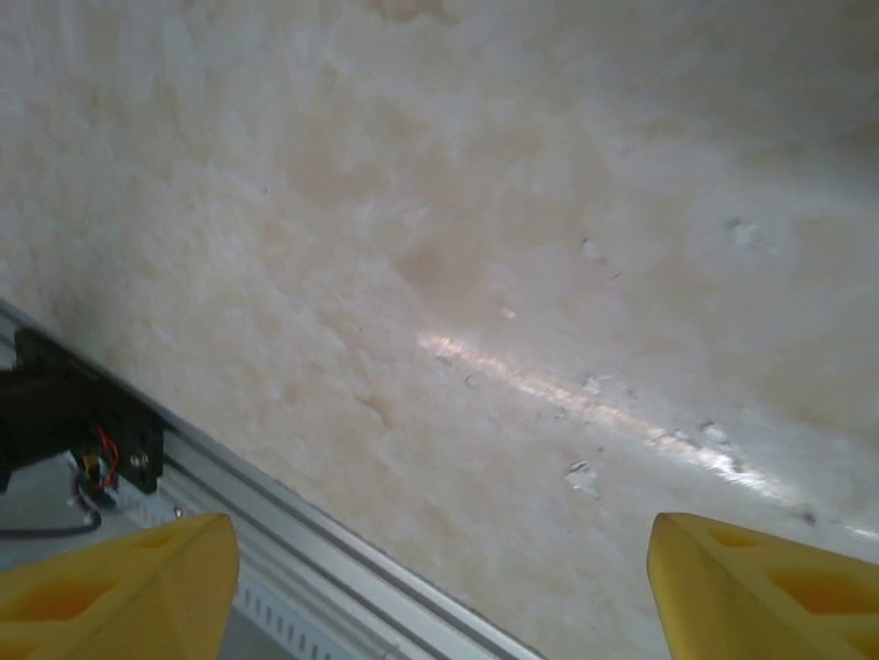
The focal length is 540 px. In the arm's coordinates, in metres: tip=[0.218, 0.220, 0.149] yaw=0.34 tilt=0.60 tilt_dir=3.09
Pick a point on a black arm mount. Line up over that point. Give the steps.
Black arm mount: at (69, 420)
Where the gripper would land: (632, 355)
Offset right in the image ≈ -0.399 m
Offset up in the image ≈ -0.099 m
Image right, in the arm's axes = (cos(yaw), sin(yaw)) = (cos(0.34), sin(0.34)) = (0.943, 0.333)
Image up, in the arm's axes = (-sin(yaw), cos(yaw)) = (-0.333, 0.943)
Move = offset right × image right + offset up × image up = -0.399 × (0.943, 0.333) + (-0.099) × (-0.333, 0.943) = (-0.343, -0.226) m
New position = tip + move = (0.218, 0.220) + (-0.343, -0.226) = (-0.125, -0.006) m
Distance to move = √((-0.343)² + (-0.226)²) = 0.411 m
Lined up before the move (within 0.02 m)? 0.411 ≥ 0.02, so no
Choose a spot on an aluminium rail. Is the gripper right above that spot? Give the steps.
Aluminium rail: at (331, 552)
Where the gripper would land: (632, 355)
Offset right in the image ≈ -0.165 m
Offset up in the image ≈ -0.146 m
Image right, in the arm's axes = (cos(yaw), sin(yaw)) = (cos(0.34), sin(0.34)) = (0.943, 0.333)
Image up, in the arm's axes = (-sin(yaw), cos(yaw)) = (-0.333, 0.943)
Move = offset right × image right + offset up × image up = -0.165 × (0.943, 0.333) + (-0.146) × (-0.333, 0.943) = (-0.107, -0.193) m
New position = tip + move = (0.218, 0.220) + (-0.107, -0.193) = (0.111, 0.027) m
Distance to move = √((-0.107)² + (-0.193)²) = 0.221 m
Lined up (within 0.02 m)? 0.221 ≥ 0.02, so no
